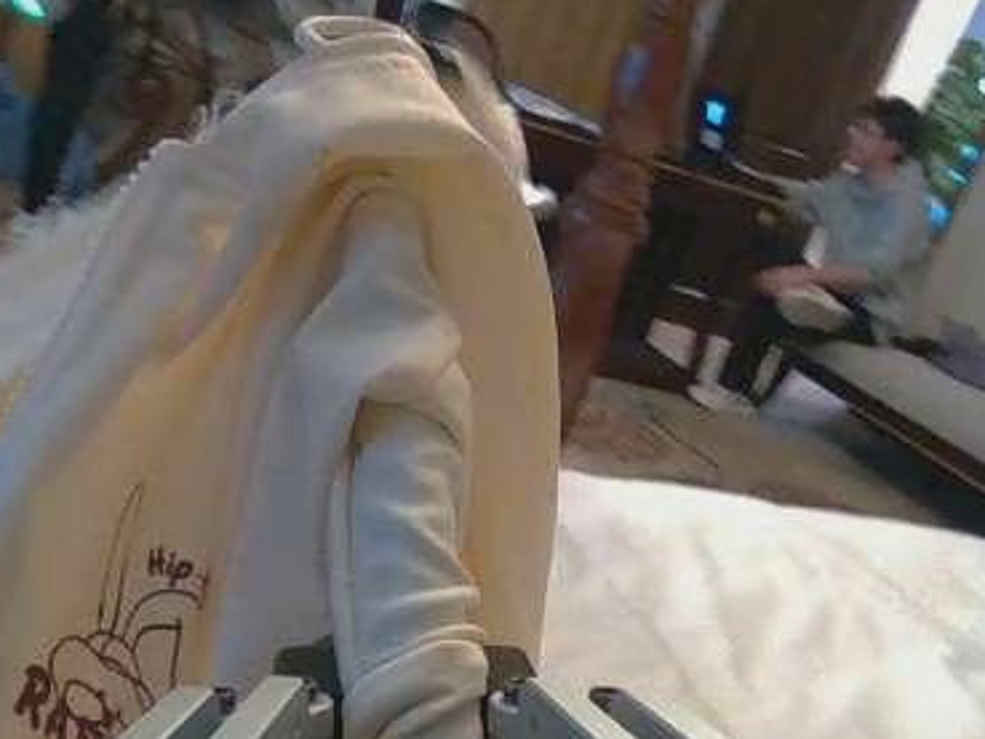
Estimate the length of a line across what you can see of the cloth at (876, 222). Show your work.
True span ≈ 51.6 cm
Edge pixels: (845, 172), (919, 292)
Span in pixels = sqrt((919 - 845)^2 + (292 - 172)^2) = 141 px
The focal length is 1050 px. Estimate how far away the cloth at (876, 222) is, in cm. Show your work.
Distance from the camera = focal length * true span / span in pixels = 1050 * 51.6 / 141 = 384.3 cm
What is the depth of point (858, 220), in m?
3.75
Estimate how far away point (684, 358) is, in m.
4.12
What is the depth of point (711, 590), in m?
0.80
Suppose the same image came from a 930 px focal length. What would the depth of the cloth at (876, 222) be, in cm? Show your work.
Distance from the camera = focal length * true span / span in pixels = 930 * 51.6 / 141 = 340.3 cm
